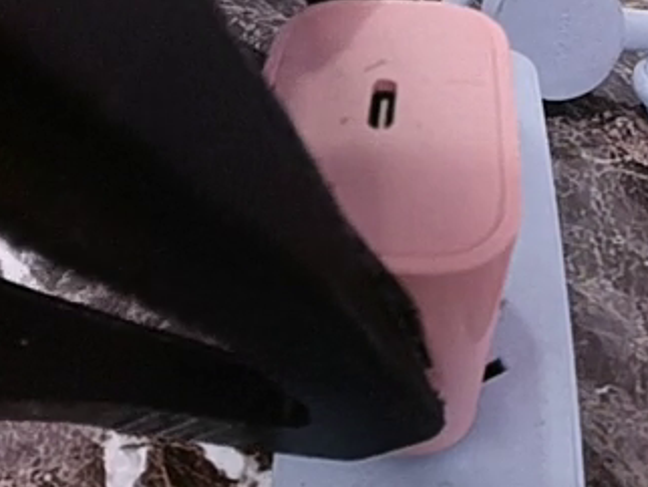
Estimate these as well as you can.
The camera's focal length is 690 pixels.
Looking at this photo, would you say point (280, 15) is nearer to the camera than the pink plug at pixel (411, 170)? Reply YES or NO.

NO.

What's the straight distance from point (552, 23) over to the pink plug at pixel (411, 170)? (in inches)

4.6 in.

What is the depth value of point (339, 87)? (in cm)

7.2 cm.

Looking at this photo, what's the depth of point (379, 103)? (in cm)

7.1 cm.

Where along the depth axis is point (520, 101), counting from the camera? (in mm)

137 mm.

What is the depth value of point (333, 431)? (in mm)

68 mm.

